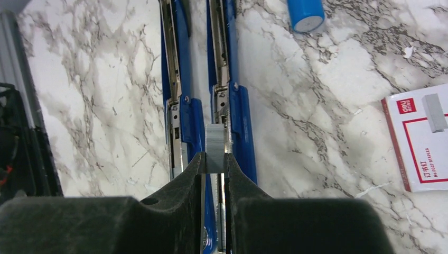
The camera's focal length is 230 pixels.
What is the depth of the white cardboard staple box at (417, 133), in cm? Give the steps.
True span ≈ 6.8 cm
Endpoints: (414, 90), (422, 190)
Span in pixels = √((422 - 414)² + (190 - 90)²) = 100 px
Depth = focal length · true span / span in pixels = 230 · 6.8 / 100 = 15.6 cm
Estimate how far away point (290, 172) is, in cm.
19.4
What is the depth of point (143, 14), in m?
0.29
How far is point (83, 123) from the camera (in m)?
0.31
